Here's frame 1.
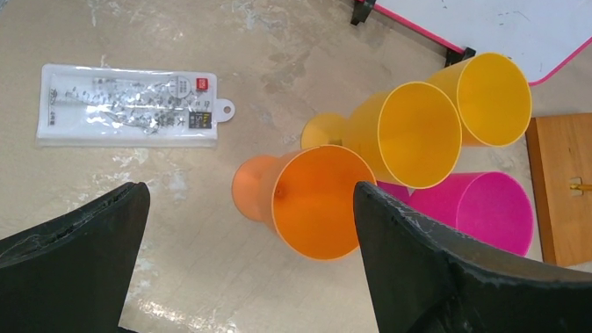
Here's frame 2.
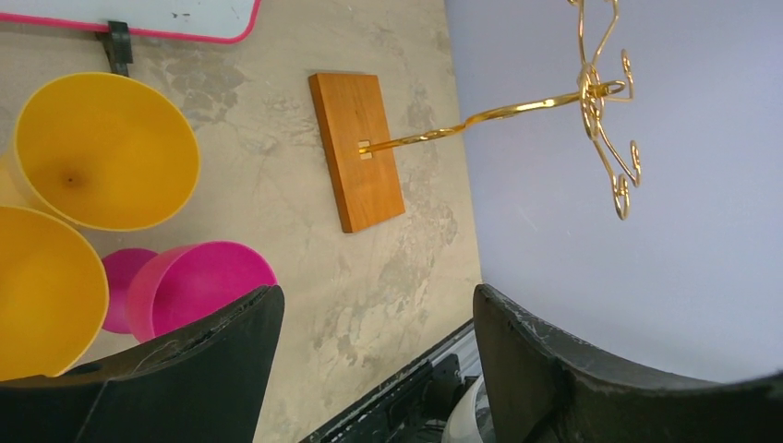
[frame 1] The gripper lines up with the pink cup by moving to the right.
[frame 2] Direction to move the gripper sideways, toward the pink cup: left.
